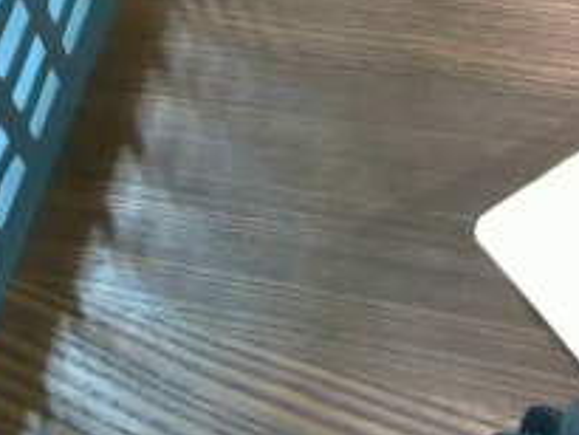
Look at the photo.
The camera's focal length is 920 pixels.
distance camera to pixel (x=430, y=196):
350 millimetres
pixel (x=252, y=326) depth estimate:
339 millimetres
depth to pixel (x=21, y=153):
317 millimetres
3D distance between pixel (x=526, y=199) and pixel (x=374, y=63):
86 millimetres
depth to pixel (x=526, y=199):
321 millimetres
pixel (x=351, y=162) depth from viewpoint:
359 millimetres
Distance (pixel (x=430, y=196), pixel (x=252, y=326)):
79 millimetres
